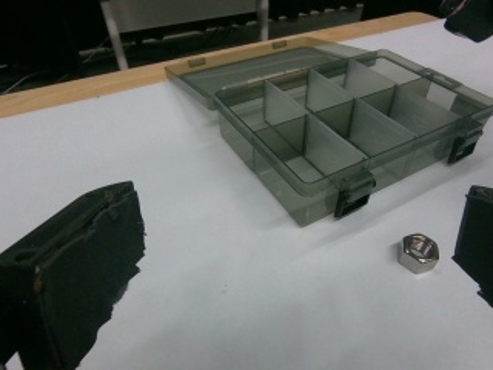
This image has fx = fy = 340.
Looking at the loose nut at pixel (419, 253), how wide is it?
2.3 cm.
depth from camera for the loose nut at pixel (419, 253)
19.7 cm.
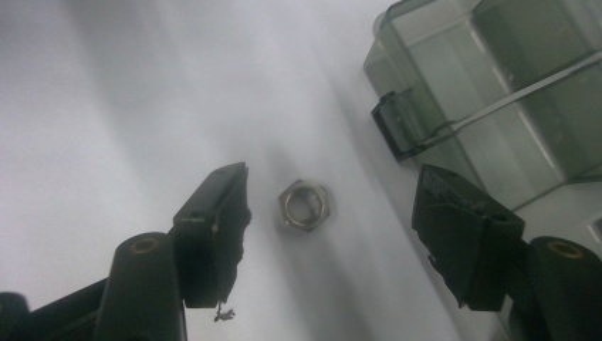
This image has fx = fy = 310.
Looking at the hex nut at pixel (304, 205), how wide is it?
1.9 cm.
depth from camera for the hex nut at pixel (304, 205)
13.0 cm.
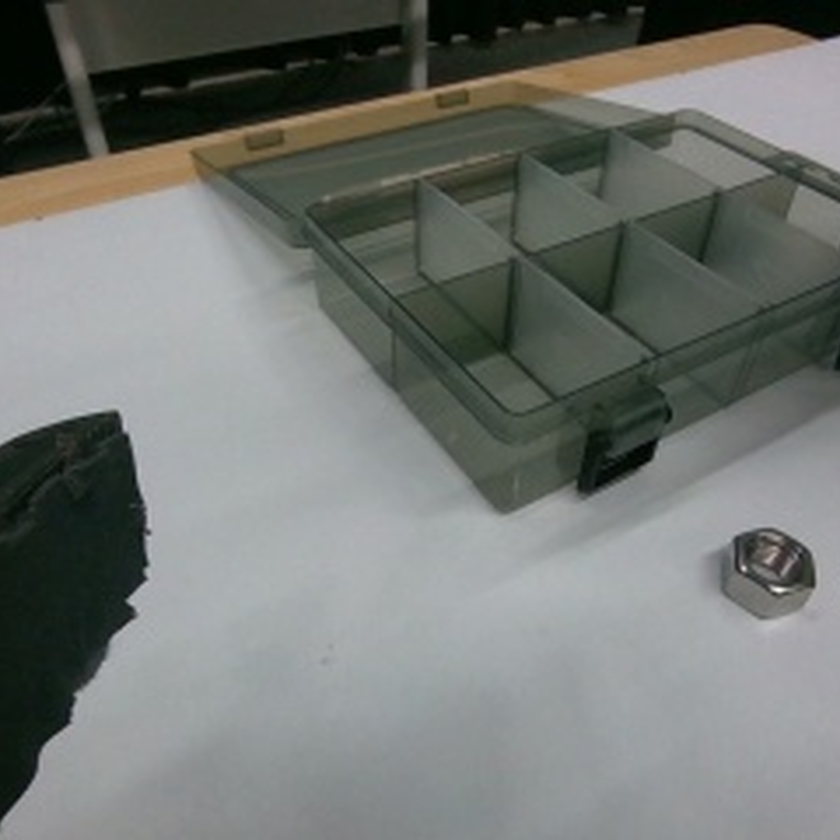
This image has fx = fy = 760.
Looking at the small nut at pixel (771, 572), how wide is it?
2.3 cm.
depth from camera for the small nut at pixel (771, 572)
19.7 cm.
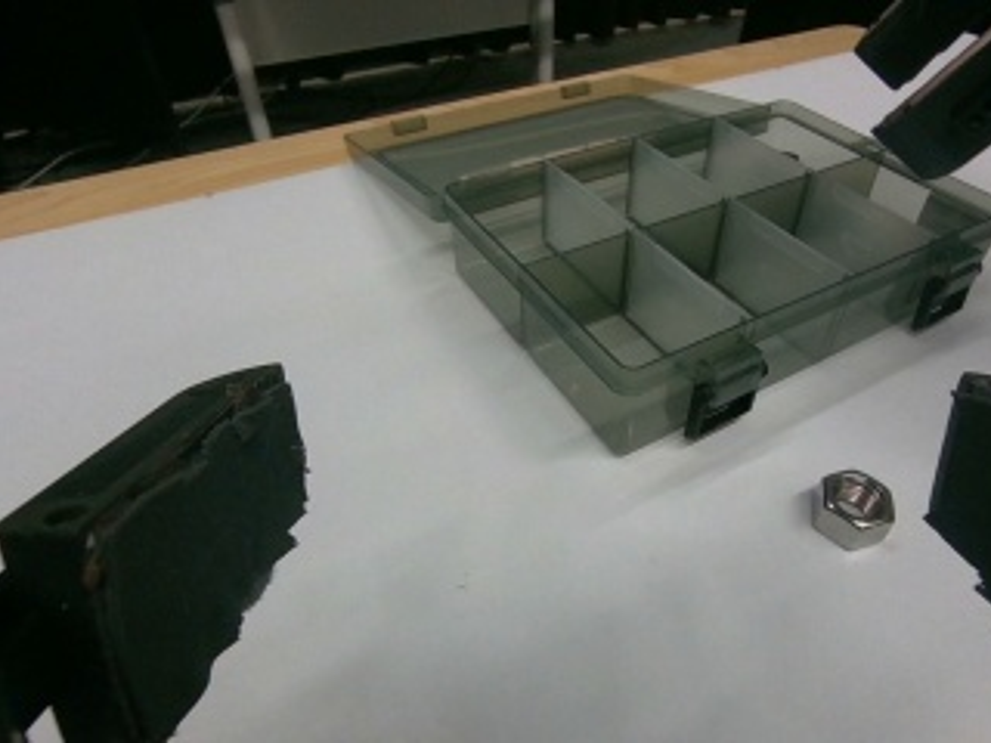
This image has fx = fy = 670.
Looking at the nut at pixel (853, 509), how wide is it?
2.3 cm.
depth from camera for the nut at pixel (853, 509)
19.8 cm.
